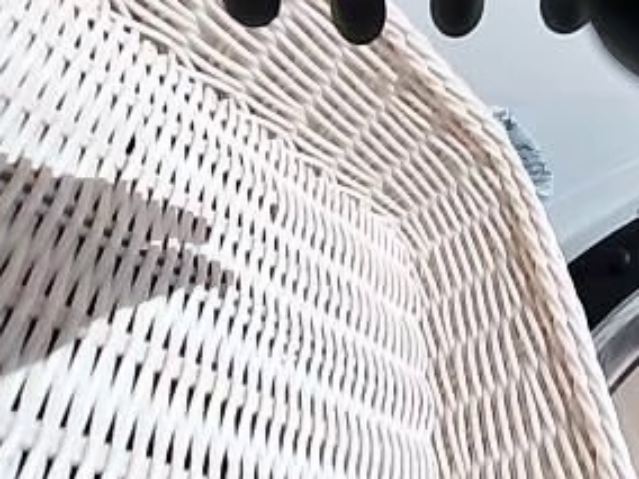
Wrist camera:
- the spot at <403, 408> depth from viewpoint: 25.7 centimetres.
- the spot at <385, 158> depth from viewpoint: 30.6 centimetres.
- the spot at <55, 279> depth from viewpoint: 17.7 centimetres.
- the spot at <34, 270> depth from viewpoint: 17.4 centimetres.
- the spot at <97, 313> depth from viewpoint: 18.2 centimetres.
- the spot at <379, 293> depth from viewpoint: 28.5 centimetres.
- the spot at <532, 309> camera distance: 27.9 centimetres.
